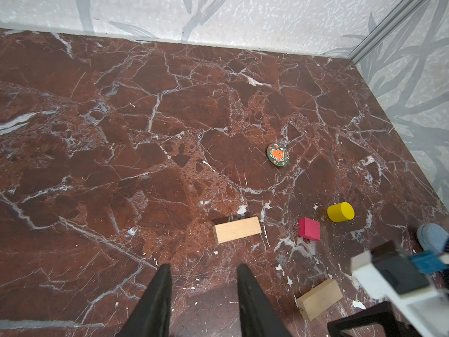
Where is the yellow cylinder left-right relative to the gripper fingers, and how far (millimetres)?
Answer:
247 to the right
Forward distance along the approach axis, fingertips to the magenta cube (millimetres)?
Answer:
188
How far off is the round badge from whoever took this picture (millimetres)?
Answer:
377
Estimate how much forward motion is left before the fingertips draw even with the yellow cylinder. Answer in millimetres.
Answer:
208
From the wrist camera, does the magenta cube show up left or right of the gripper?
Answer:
right
